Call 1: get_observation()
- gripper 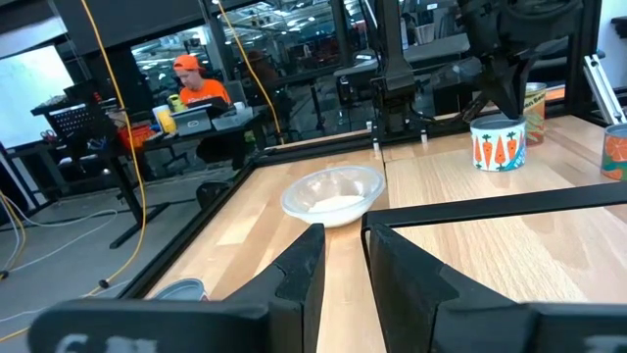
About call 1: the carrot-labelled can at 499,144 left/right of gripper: right
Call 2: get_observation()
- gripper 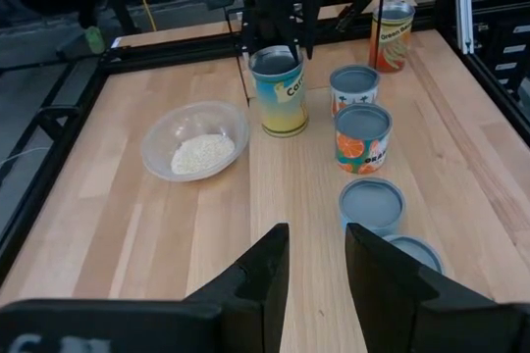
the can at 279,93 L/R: left
